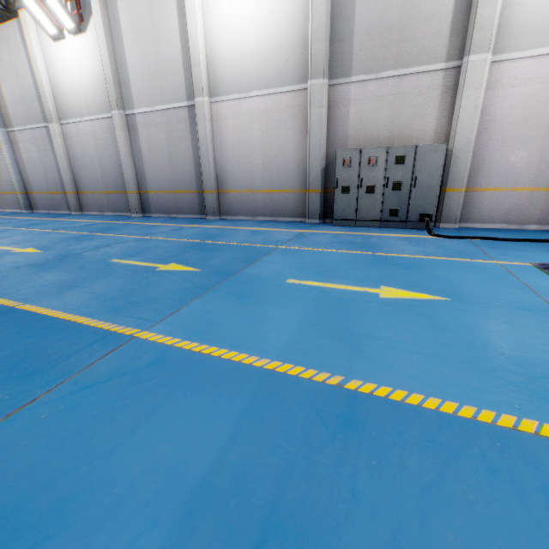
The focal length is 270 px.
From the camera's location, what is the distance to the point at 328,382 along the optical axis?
6.68 feet

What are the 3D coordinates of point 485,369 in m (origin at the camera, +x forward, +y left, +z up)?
(2.13, -1.64, -0.74)

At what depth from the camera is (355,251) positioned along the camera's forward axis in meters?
5.59

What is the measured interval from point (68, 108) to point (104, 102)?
2.21m

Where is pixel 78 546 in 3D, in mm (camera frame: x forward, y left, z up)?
(1146, 818, -1137)

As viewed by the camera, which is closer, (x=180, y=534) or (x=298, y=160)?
(x=180, y=534)

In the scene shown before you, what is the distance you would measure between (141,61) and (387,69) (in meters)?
8.57

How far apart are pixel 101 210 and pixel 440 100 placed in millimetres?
14019

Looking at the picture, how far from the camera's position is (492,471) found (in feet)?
4.59

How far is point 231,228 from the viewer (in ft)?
28.2

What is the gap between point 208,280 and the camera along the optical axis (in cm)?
415

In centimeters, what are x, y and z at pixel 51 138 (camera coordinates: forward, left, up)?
(1254, 1017, 621)

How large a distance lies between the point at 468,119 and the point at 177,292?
8164 millimetres

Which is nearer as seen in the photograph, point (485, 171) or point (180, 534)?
point (180, 534)

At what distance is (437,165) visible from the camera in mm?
7152

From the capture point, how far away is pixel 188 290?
381cm

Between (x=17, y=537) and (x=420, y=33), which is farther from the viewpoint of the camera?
(x=420, y=33)

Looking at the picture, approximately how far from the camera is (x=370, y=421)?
1700 millimetres

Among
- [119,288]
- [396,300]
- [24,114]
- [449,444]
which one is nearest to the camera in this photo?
[449,444]

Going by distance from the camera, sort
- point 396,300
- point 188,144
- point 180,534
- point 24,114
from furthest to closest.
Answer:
point 24,114 → point 188,144 → point 396,300 → point 180,534

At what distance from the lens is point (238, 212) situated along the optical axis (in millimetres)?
10453

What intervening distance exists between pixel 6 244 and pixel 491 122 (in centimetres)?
1275

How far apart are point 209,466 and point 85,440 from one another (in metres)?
0.79
